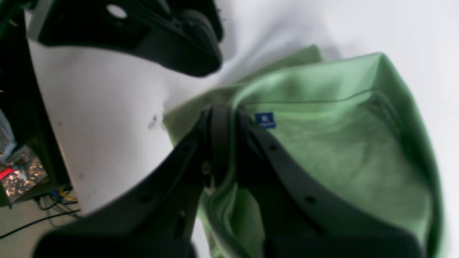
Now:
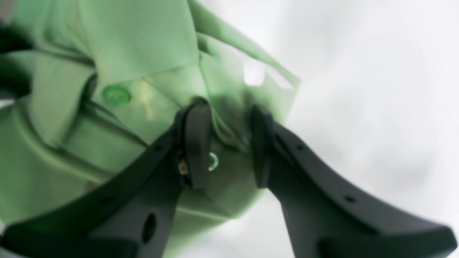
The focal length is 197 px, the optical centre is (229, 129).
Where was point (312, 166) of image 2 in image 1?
on the gripper
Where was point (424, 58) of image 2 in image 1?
out of view
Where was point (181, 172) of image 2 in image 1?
on the gripper
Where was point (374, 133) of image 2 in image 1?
out of view
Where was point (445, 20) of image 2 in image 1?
out of view
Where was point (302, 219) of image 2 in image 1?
on the gripper
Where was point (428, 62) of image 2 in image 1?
out of view
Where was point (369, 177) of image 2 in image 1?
out of view
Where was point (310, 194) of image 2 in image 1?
on the gripper
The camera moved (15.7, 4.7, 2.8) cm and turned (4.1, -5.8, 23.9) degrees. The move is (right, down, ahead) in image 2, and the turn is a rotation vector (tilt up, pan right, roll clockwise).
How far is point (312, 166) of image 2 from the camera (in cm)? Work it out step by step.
Same point in image 1: it moves with the camera, so can't triangulate
Estimated depth ≈ 6.9 cm
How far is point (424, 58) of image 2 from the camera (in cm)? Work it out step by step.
Same point in image 1: out of view, so can't triangulate
Estimated depth ≈ 11.8 cm
